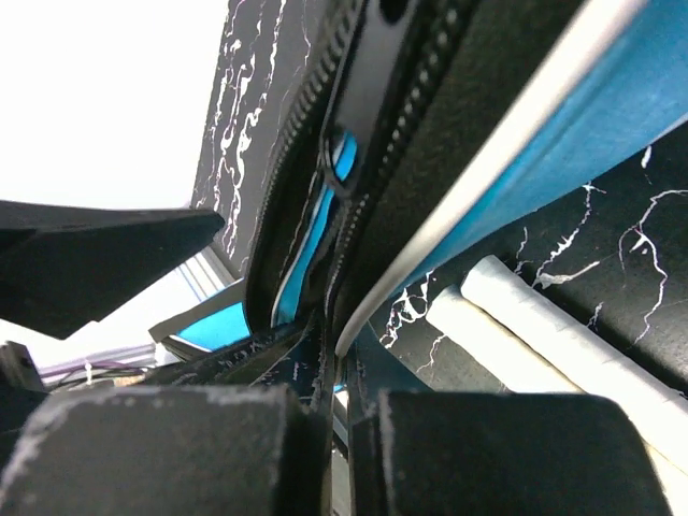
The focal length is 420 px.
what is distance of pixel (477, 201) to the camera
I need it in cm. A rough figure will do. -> ~7 cm
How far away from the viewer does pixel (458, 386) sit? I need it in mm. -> ~296 mm
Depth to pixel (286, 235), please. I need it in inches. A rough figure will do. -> ~4 in
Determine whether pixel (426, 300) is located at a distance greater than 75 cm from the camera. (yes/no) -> no
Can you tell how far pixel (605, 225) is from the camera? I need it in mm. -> ~219 mm
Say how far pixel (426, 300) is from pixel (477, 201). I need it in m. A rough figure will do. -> ~0.24 m
